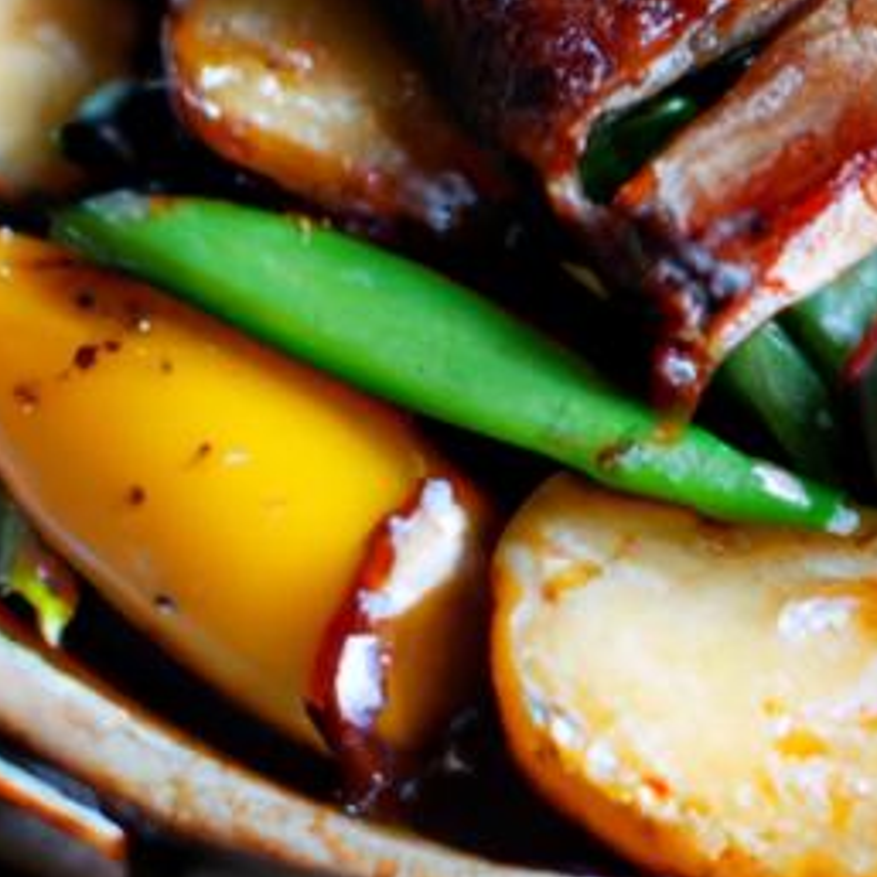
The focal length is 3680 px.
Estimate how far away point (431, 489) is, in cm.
31.1
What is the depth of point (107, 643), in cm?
32.0
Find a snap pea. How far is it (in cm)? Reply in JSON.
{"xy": [431, 349], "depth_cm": 31.4}
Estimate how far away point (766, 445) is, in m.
0.311
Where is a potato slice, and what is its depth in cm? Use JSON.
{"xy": [789, 691], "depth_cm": 29.7}
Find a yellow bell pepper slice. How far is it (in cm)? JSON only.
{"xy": [203, 486], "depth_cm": 31.0}
